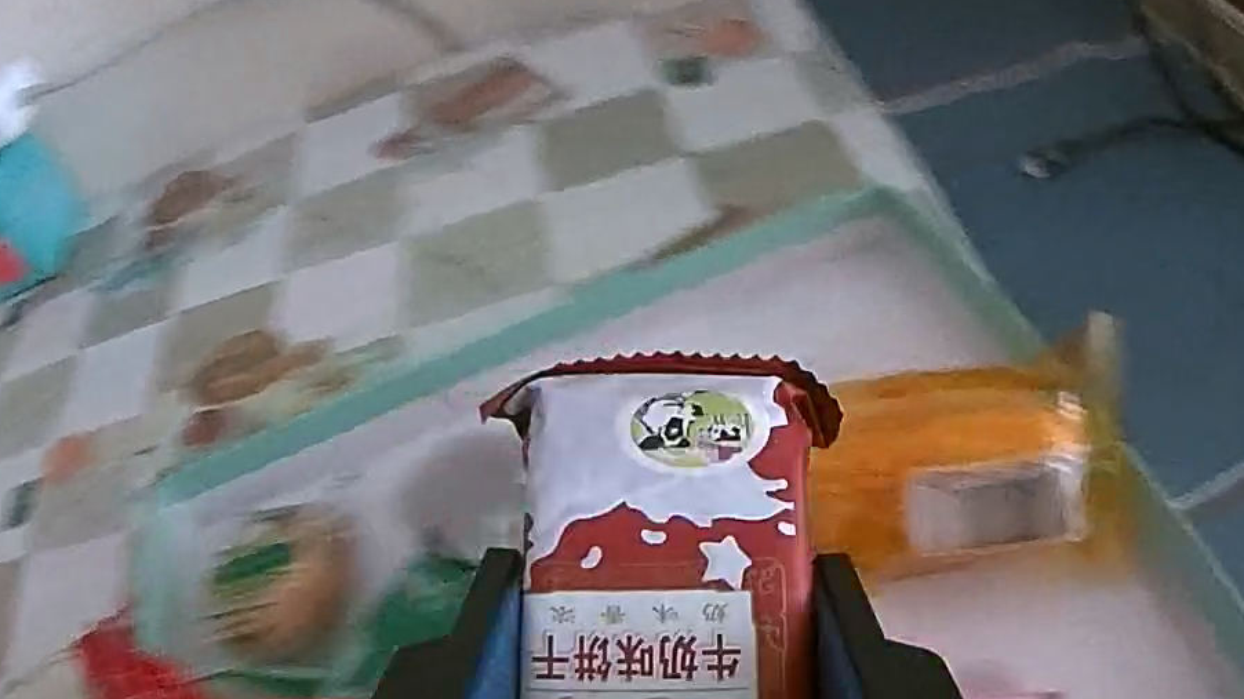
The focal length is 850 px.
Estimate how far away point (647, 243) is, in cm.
34.1
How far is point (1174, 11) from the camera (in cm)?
39.2
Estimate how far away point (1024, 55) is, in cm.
38.3
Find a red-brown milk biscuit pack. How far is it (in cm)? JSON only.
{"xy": [668, 680], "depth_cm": 10.0}
